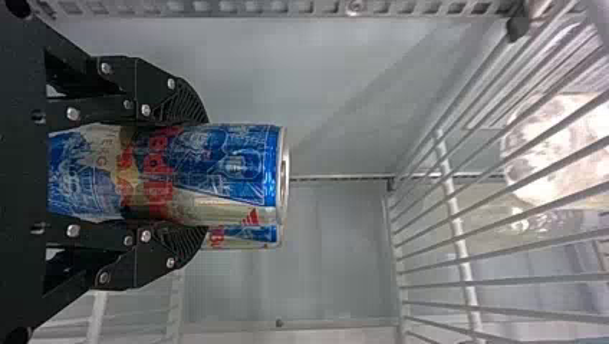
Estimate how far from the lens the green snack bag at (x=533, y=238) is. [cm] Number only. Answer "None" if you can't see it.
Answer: None
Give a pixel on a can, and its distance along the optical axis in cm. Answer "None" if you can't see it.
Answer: (x=237, y=165), 14.3 cm
